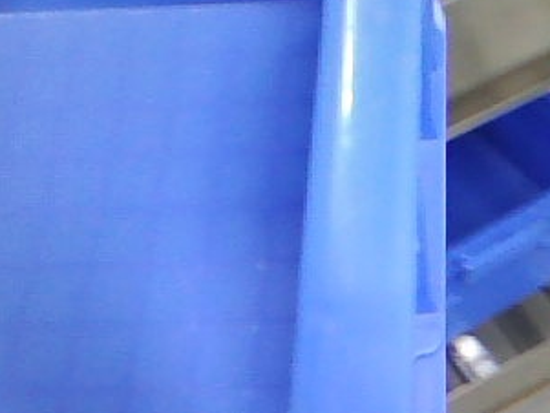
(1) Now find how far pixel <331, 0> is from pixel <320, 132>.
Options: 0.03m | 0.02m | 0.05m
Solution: 0.03m
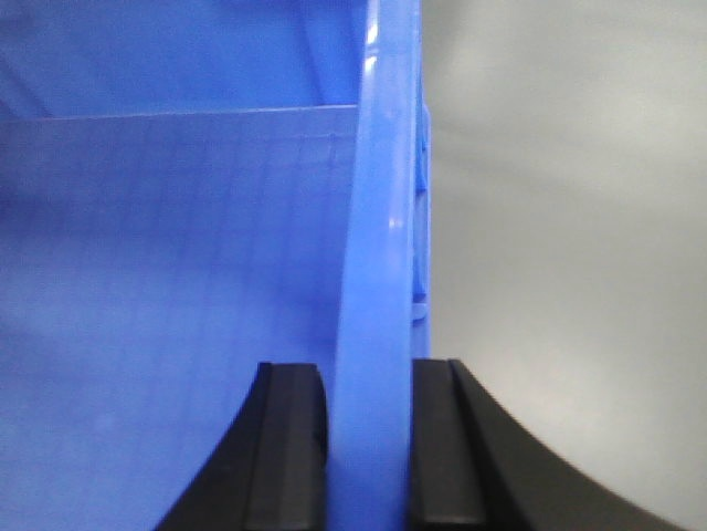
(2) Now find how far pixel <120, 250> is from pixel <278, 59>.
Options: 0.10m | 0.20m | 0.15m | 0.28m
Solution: 0.15m
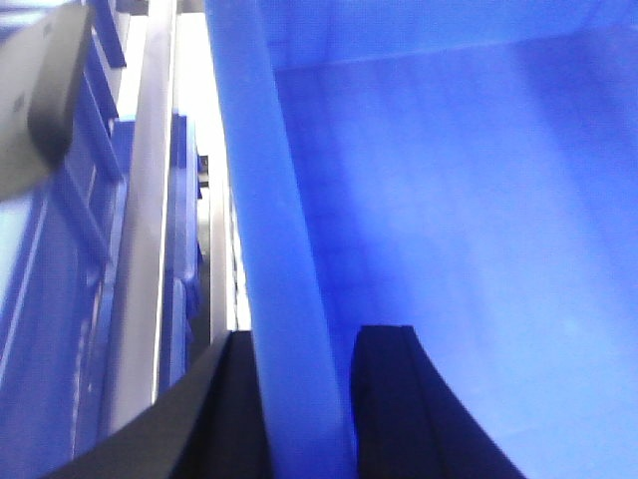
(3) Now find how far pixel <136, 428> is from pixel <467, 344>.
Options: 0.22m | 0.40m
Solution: 0.22m
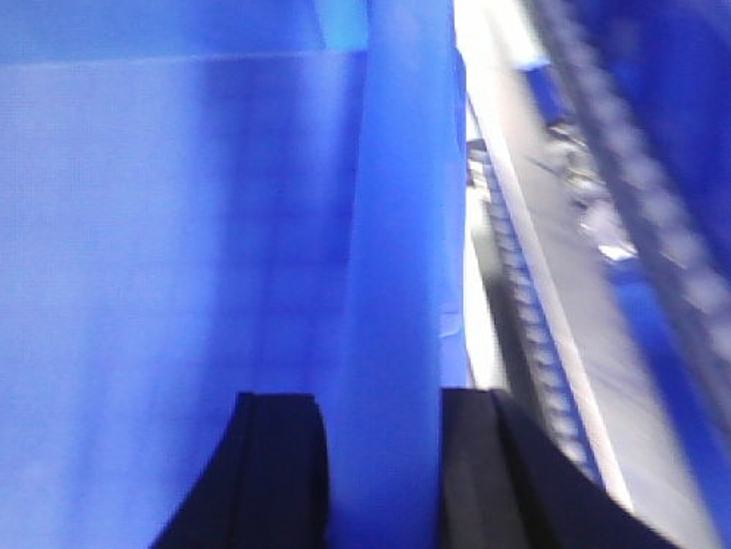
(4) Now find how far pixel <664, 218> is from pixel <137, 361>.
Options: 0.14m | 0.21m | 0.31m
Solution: 0.31m
